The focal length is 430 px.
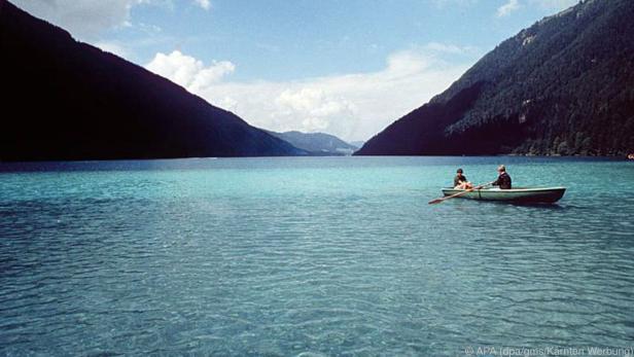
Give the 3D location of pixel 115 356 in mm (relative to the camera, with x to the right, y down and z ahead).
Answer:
(-3636, 3218, 7750)

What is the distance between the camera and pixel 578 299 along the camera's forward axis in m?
10.1

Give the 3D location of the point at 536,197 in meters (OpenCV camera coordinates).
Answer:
(14.24, 1.20, 27.80)

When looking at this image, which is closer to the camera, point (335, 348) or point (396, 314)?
point (335, 348)

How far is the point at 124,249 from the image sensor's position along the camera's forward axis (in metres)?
16.6

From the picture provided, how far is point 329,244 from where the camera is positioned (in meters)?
17.1

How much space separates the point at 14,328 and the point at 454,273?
36.2ft

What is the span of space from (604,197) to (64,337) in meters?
36.6

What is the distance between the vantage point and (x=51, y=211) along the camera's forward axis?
93.1ft

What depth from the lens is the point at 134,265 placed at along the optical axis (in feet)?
46.1

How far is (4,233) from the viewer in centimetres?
2052

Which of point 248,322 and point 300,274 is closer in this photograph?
point 248,322

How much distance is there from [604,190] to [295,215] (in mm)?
29279

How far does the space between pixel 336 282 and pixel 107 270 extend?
730 centimetres

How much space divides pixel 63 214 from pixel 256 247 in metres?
17.0

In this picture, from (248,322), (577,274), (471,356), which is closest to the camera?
(471,356)

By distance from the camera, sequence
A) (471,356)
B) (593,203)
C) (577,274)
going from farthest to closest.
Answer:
(593,203), (577,274), (471,356)

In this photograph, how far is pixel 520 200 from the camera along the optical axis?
94.0ft

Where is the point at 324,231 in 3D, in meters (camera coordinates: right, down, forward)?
(0.36, 2.48, 19.89)

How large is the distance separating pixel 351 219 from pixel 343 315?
14238 millimetres

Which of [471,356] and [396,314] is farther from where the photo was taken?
[396,314]

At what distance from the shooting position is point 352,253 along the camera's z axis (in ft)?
50.7

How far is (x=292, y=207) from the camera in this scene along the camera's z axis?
30.1 meters
